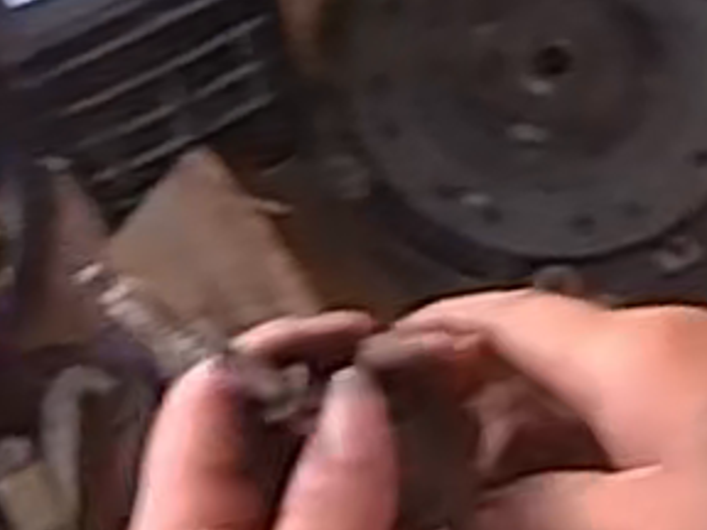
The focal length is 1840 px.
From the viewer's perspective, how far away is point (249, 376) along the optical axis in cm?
42.2

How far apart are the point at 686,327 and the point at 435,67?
0.520 metres

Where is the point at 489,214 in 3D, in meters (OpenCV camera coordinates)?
(0.068, -0.025, 0.922)

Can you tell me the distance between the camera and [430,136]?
933mm

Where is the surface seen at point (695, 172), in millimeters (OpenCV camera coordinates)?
(172, -46, 916)

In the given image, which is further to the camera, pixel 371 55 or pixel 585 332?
pixel 371 55

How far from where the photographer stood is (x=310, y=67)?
0.955 m

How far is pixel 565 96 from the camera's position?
93.9 centimetres

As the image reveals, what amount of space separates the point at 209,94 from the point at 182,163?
0.117 ft

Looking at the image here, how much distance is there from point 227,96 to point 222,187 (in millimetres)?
47

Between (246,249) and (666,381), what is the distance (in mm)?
456

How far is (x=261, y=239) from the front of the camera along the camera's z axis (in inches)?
34.16

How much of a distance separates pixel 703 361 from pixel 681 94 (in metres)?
0.526

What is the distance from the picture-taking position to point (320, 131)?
0.952 metres

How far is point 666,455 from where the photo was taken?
421 millimetres

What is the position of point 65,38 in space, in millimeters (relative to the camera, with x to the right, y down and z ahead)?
(-124, -98, 805)

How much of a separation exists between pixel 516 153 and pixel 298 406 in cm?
52.2

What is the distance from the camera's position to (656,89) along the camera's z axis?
937 mm

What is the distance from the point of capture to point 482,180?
926mm
